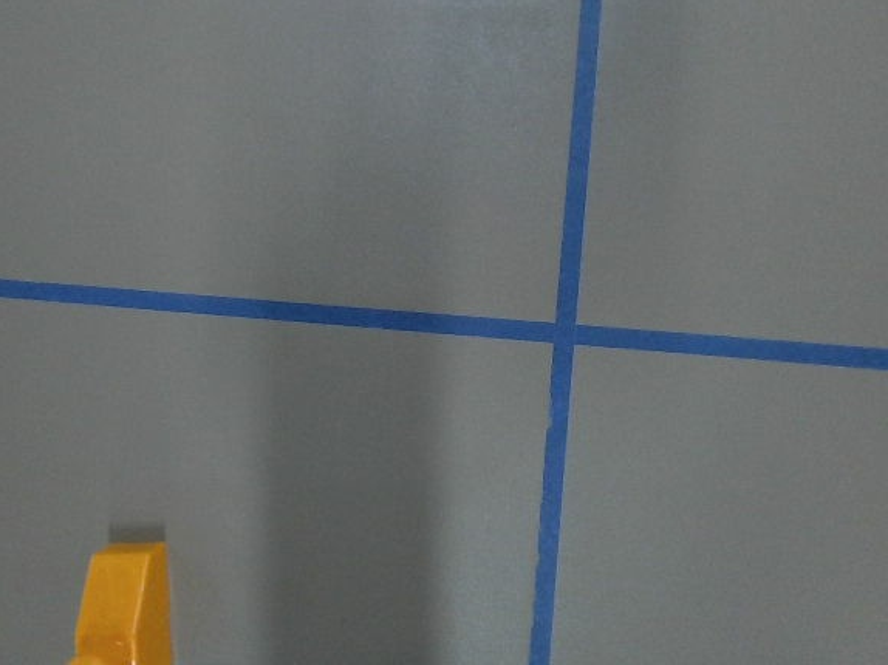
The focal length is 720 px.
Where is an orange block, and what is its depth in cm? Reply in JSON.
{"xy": [124, 607], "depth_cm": 34.1}
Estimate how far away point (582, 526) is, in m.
0.35
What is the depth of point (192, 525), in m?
0.37
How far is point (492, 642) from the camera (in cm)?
35.1
